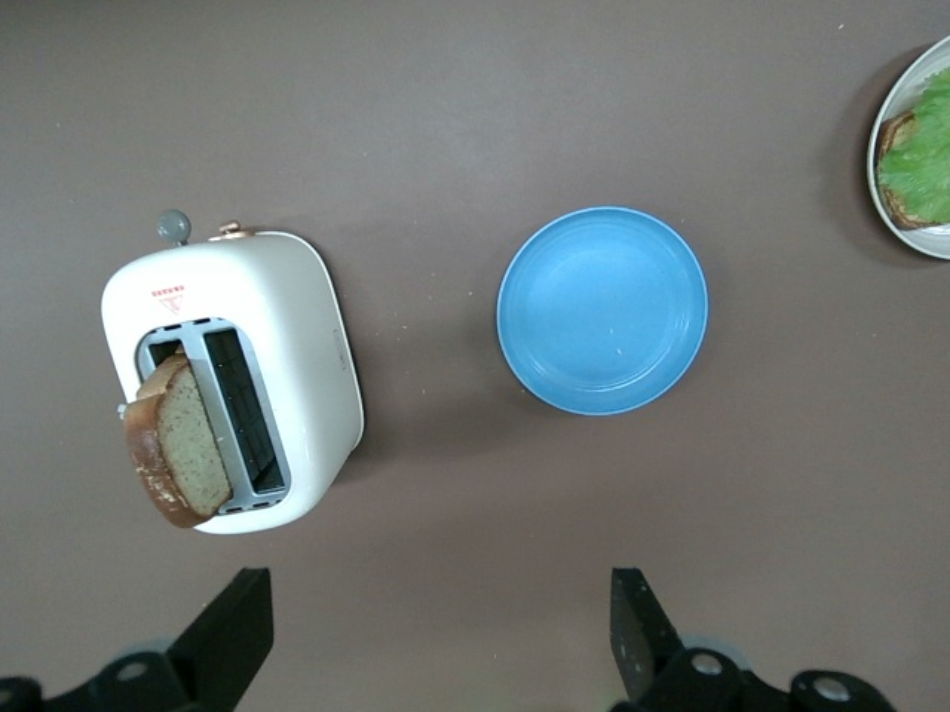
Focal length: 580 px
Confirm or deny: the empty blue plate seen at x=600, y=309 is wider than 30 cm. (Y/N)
N
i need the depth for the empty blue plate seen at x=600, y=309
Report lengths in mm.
~553 mm
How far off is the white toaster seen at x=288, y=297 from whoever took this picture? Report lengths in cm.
~43.4 cm
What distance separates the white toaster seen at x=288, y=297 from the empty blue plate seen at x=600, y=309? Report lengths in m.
~0.286 m
